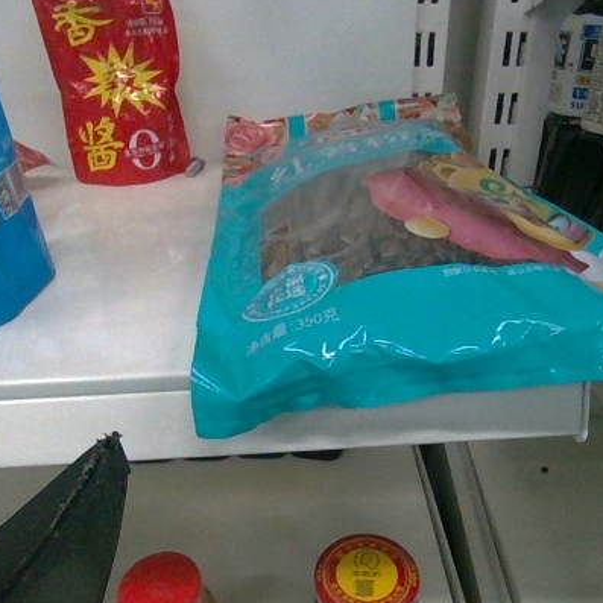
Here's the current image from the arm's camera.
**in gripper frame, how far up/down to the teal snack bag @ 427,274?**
It's 3.4 cm down.

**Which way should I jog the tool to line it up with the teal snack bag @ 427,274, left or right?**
Right, as far as I can tell.

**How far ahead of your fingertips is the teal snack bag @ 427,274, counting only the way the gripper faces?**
It's 14.3 cm.

